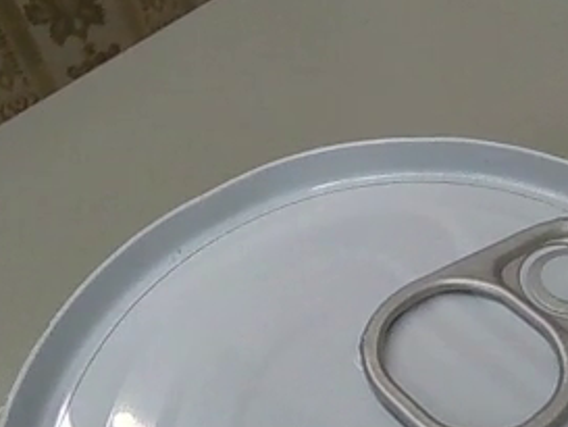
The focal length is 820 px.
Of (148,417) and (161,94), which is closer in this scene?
(148,417)

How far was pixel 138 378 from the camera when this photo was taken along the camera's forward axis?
0.275ft

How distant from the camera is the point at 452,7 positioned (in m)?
0.23

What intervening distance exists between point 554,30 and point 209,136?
9.6 cm

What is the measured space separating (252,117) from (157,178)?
0.095 feet

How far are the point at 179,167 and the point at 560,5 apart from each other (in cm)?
11.4

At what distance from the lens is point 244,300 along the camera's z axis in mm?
88

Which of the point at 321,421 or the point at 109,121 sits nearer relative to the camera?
the point at 321,421

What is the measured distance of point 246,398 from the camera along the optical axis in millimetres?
79

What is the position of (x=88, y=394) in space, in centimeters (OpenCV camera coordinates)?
(-1.9, 1.8, 8.3)

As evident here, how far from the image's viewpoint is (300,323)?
8.4 cm

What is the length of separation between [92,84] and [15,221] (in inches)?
2.01

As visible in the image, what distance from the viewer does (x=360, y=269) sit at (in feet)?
0.29

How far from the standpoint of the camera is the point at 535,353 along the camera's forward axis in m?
0.08

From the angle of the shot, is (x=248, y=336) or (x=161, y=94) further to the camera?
(x=161, y=94)

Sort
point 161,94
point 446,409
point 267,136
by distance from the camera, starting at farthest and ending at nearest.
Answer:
point 161,94 → point 267,136 → point 446,409

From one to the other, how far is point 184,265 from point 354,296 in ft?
0.07

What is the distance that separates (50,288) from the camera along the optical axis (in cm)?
18.2

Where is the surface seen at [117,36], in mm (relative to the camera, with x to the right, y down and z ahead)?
(-137, -149, 714)

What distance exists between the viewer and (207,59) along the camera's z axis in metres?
0.23

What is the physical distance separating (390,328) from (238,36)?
16.9 cm

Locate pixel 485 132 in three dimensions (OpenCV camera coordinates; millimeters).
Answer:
(48, -19, 190)

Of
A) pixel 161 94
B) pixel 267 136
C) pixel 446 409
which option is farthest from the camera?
pixel 161 94
